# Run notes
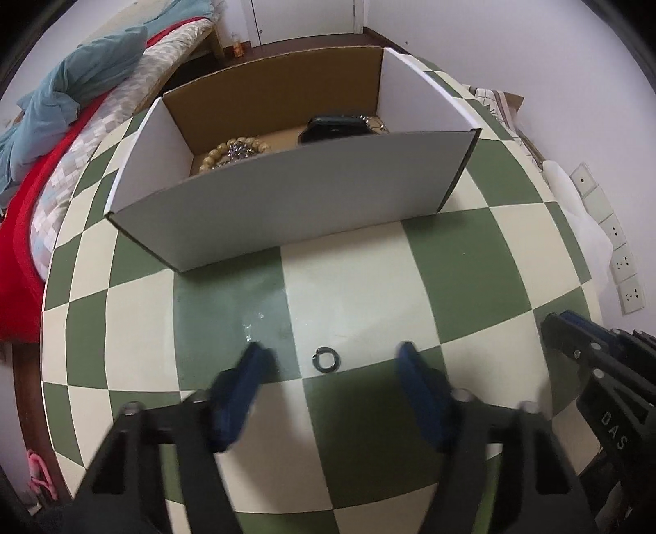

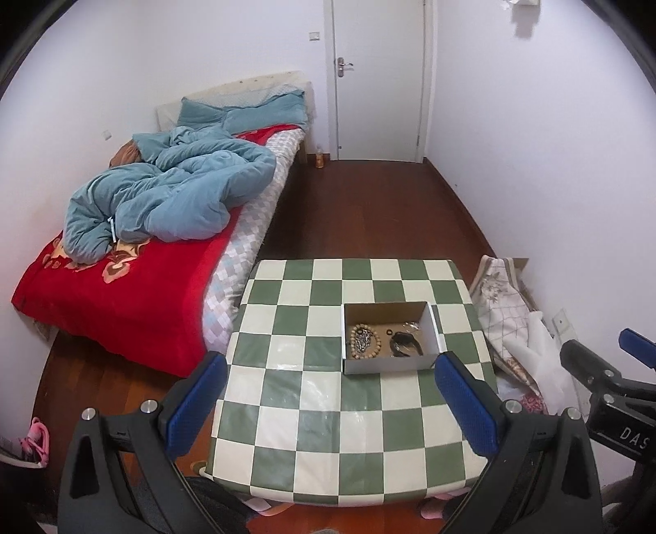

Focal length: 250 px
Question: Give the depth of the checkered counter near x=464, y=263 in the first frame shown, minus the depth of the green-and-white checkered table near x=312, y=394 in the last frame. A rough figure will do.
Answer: -29 cm

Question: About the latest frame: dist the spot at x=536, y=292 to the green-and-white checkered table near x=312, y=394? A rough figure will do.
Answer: roughly 106 cm

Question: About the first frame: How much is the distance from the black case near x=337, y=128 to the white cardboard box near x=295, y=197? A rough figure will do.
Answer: roughly 7 cm

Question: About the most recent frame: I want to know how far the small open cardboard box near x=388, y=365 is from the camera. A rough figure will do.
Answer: roughly 43 cm

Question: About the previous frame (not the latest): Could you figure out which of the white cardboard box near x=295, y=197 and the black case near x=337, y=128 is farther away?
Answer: the black case

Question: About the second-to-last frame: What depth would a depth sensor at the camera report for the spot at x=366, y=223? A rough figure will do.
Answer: roughly 14 cm

